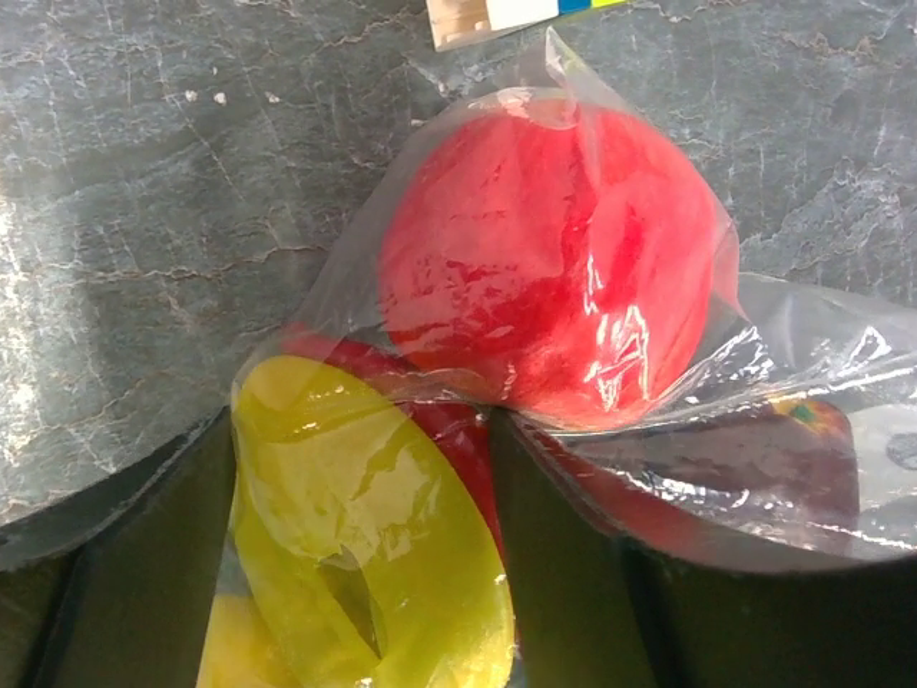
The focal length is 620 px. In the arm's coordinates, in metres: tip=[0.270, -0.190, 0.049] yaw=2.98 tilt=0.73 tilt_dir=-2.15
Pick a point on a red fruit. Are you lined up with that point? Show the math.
Red fruit: pixel (556, 232)
Where the gripper would land if lowered vertically: (362, 423)
Error right in the picture ≈ 0.037 m
Error up in the picture ≈ 0.046 m
Picture right, in the arm's axes = (cos(yaw), sin(yaw)) = (cos(2.98), sin(2.98)) = (-0.987, 0.161)
Picture up, in the arm's axes = (-sin(yaw), cos(yaw)) = (-0.161, -0.987)
Move = error right * picture right + error up * picture up = 0.037 * (-0.987, 0.161) + 0.046 * (-0.161, -0.987) = (-0.044, -0.039) m
Goal = tip + move = (0.270, -0.190) + (-0.044, -0.039) = (0.226, -0.229) m
Distance to move = sqrt((-0.044)^2 + (-0.039)^2) = 0.059 m
Lined up (within 0.02 m)? 0.059 >= 0.02, so no
